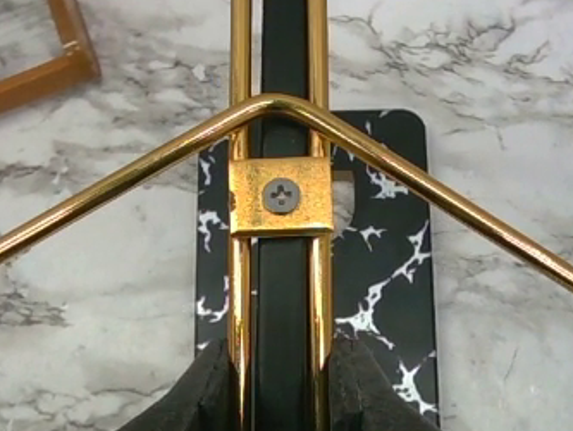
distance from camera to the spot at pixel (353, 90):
45.1 centimetres
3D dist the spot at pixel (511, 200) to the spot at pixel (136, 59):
26.6 centimetres
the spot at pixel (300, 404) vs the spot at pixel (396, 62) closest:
The spot at pixel (300, 404)
